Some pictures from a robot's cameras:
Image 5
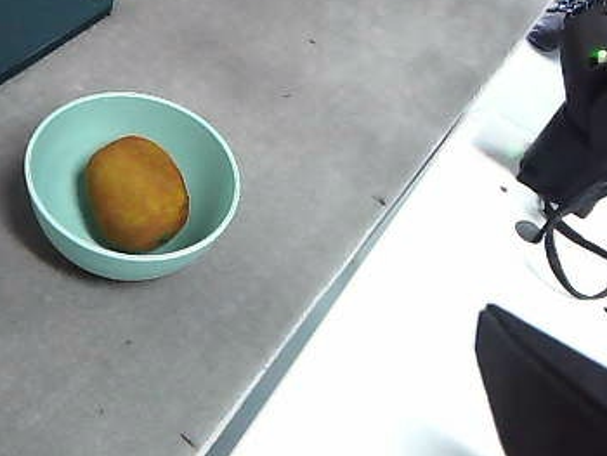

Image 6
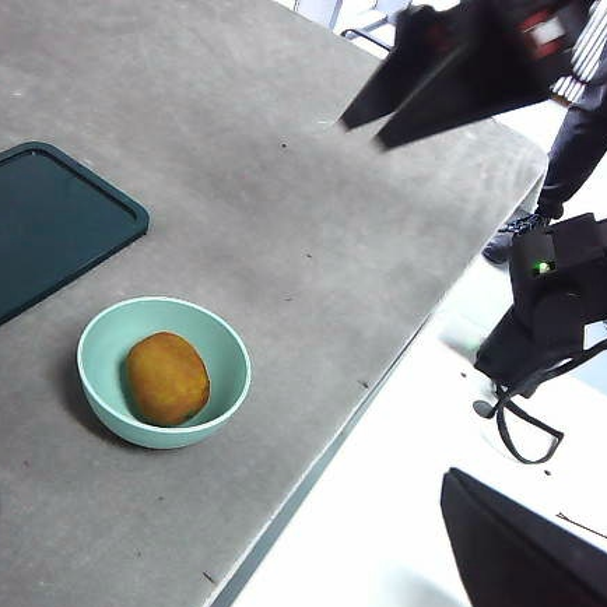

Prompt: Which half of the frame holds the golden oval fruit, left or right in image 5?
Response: left

